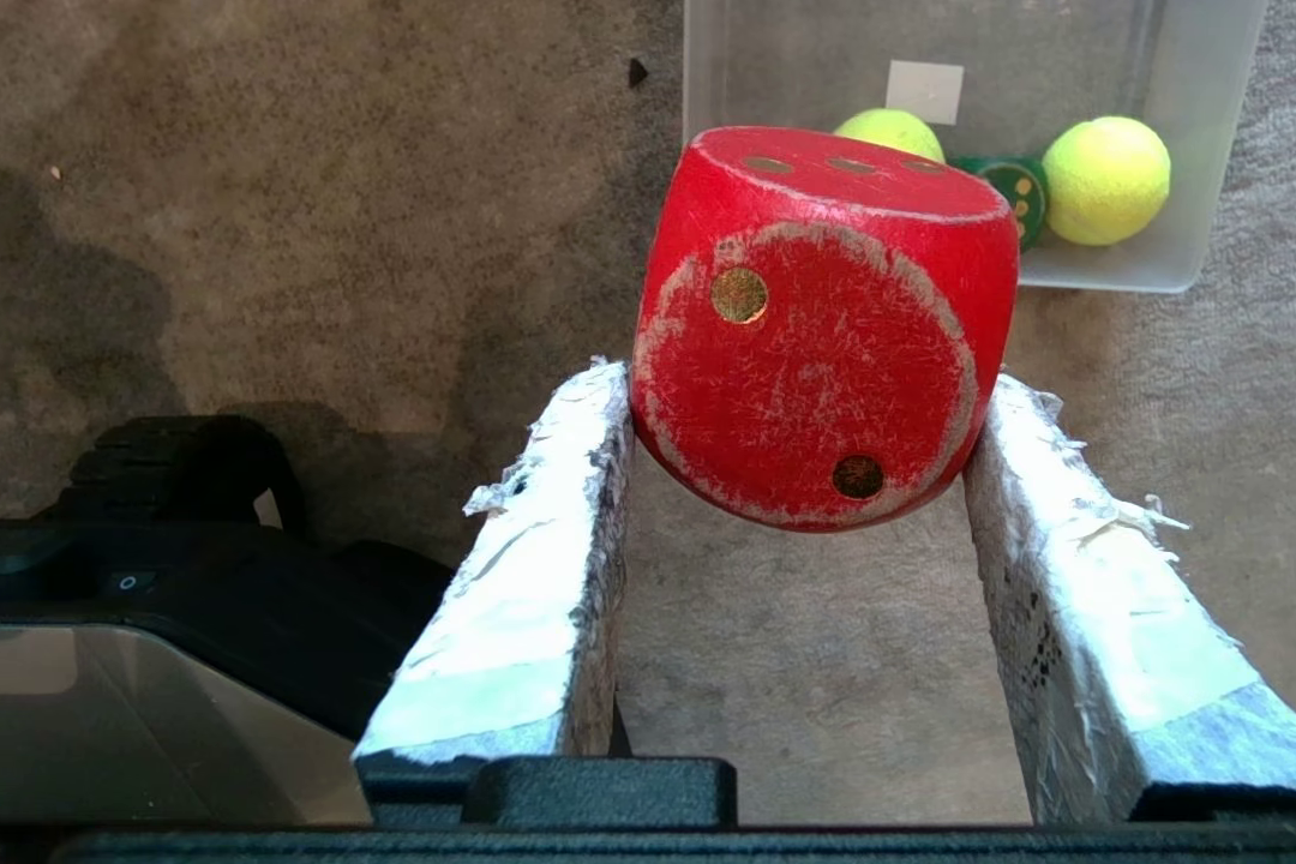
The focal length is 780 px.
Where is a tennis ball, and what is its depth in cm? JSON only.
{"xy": [1104, 160], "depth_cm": 38.7}
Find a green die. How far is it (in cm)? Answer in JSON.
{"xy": [1013, 172], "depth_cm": 39.3}
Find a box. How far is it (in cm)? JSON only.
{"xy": [1067, 61], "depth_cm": 41.9}
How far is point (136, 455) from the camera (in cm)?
42.0
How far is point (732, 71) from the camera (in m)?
0.426
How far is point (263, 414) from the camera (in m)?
0.507
